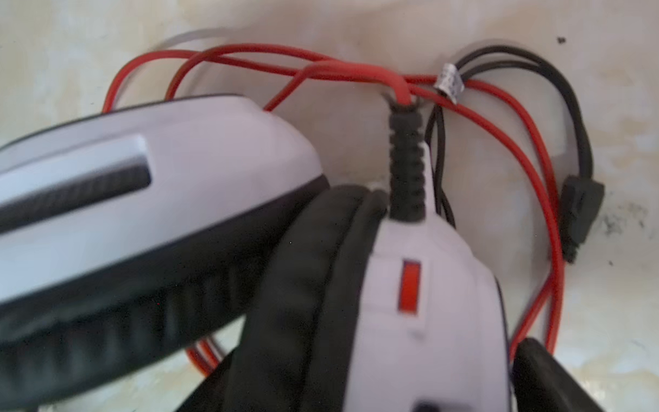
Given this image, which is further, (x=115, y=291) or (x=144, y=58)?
(x=144, y=58)

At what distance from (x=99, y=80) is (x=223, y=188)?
0.505 ft

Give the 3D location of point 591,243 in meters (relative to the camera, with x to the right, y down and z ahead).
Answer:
(0.099, 0.014, 0.128)

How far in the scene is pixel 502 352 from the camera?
0.218ft

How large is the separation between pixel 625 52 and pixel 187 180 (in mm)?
152

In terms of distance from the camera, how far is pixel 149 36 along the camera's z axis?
0.183 m

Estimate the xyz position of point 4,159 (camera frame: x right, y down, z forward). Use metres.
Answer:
(-0.072, -0.011, 0.093)

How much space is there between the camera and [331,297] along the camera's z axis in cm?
6.7

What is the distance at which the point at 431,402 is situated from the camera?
0.197ft

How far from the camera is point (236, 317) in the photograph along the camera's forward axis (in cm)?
7.9

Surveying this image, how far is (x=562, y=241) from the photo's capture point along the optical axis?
12.4 centimetres

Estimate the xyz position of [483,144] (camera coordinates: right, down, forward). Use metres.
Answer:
(0.062, -0.023, 0.137)

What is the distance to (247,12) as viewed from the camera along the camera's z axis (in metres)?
0.165

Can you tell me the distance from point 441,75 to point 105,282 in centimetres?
11.8

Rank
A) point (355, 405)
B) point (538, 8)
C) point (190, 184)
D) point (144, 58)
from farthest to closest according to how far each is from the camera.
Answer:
point (144, 58)
point (538, 8)
point (190, 184)
point (355, 405)

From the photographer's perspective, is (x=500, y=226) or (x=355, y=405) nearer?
(x=355, y=405)

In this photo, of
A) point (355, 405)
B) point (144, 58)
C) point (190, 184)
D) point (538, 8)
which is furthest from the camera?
point (144, 58)

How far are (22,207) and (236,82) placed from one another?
102mm

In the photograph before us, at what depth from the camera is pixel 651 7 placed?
0.367 feet

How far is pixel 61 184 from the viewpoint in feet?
0.281

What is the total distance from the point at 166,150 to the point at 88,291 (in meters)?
0.028

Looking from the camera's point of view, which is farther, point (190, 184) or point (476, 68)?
point (476, 68)
